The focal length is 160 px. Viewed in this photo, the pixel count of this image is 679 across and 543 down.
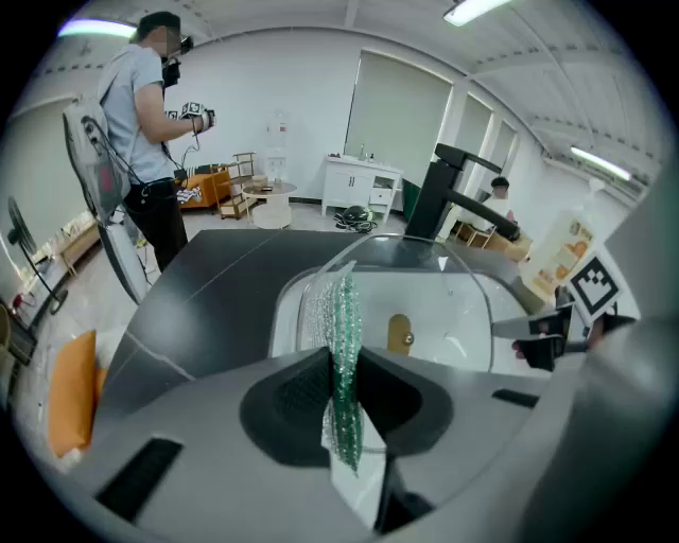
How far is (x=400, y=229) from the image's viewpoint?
216.5 centimetres

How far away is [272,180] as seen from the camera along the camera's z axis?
170.7cm

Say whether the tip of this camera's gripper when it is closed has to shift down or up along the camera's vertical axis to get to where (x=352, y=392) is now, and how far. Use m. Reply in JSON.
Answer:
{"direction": "down", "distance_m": 0.033}

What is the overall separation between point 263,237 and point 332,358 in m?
0.214

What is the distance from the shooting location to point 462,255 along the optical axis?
1.010 ft

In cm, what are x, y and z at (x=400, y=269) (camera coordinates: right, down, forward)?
(9.0, 0.1, 22.7)

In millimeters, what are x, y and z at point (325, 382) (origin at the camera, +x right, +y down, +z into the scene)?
(-9, 74, 91)

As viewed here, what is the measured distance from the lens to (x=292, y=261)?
0.679ft

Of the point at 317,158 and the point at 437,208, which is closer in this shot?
the point at 437,208

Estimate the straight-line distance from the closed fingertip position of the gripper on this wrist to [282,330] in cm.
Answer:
7.4

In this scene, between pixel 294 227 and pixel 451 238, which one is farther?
pixel 451 238

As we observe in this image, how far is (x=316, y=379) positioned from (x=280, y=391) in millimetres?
31

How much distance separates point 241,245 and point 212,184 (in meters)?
2.295

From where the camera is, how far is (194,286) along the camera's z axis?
6.02 inches

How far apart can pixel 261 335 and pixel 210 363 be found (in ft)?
0.173

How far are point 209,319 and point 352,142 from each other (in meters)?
2.607

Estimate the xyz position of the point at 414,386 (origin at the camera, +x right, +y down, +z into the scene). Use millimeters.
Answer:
(32, 51, 56)

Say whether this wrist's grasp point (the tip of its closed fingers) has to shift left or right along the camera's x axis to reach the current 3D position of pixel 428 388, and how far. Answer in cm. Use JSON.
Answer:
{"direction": "right", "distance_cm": 2.8}

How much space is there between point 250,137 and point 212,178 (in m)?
0.748

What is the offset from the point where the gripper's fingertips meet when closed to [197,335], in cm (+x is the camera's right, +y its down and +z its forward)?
(-14.4, 1.1, 0.7)

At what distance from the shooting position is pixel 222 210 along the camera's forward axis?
1.691m

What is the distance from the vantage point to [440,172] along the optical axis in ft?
0.588

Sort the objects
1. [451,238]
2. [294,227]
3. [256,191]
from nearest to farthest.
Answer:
[256,191], [294,227], [451,238]

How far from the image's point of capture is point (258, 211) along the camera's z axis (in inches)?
60.89

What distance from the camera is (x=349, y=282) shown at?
4.23 inches

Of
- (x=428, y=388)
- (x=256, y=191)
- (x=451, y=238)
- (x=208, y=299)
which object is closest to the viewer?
(x=428, y=388)

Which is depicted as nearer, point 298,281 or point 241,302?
point 241,302
